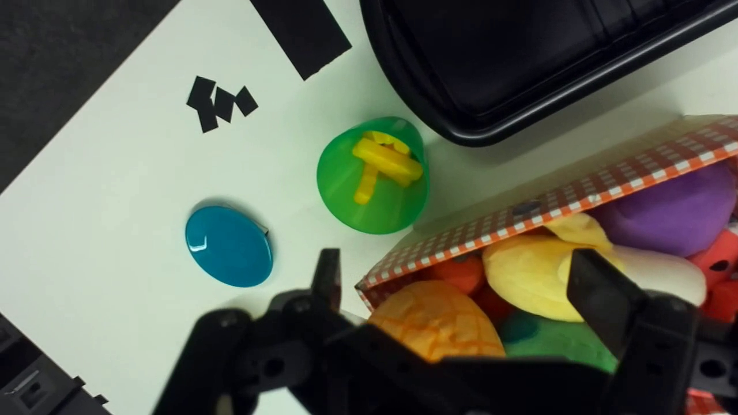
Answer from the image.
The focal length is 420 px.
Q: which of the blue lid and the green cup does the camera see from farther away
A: the blue lid
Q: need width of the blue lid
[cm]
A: 9.9 cm
